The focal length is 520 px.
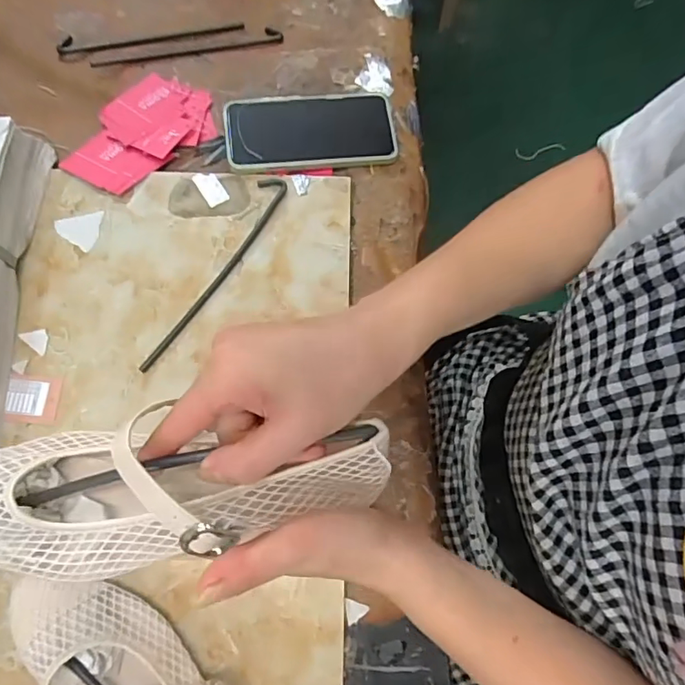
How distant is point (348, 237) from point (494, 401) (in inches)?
7.67

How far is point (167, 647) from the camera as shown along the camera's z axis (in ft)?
1.132

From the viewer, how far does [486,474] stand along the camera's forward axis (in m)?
0.406

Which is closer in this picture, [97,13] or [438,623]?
[438,623]

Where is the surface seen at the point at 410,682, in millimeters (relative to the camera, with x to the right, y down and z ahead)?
(49, 247, 373)

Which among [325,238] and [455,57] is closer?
[325,238]

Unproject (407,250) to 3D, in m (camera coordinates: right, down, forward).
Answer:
(0.059, -0.086, 0.489)

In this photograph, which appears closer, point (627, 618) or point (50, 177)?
point (627, 618)

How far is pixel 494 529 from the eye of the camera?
1.298ft

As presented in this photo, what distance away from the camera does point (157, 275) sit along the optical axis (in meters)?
0.458

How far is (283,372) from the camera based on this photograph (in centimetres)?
24.4

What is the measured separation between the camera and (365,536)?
267 mm

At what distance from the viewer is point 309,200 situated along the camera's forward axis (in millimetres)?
489

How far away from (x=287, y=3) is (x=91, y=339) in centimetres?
45.1

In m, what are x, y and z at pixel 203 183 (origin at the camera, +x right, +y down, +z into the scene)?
(-0.133, -0.152, 0.490)

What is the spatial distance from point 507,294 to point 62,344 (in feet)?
1.183

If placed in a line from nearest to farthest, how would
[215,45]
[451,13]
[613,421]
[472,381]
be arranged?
1. [613,421]
2. [472,381]
3. [215,45]
4. [451,13]

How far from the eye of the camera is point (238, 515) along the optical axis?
263 millimetres

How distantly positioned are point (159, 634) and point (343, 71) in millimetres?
540

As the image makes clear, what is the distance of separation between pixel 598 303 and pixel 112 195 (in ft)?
1.382

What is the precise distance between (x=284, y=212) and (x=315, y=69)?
0.182 m

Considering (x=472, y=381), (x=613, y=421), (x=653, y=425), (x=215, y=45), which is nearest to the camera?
(x=653, y=425)

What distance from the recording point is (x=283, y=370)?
244 millimetres
